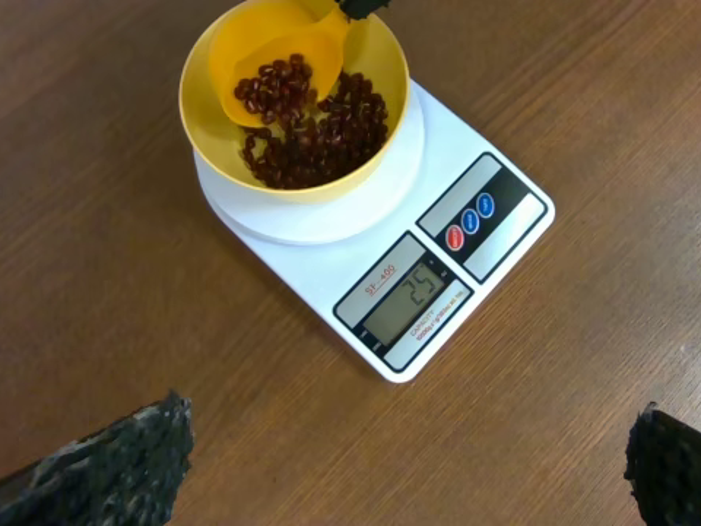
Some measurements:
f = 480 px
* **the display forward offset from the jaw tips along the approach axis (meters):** 0.180
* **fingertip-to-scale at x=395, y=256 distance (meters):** 0.197
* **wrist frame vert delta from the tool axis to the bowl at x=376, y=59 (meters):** up by 0.058
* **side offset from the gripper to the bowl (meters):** left by 0.023
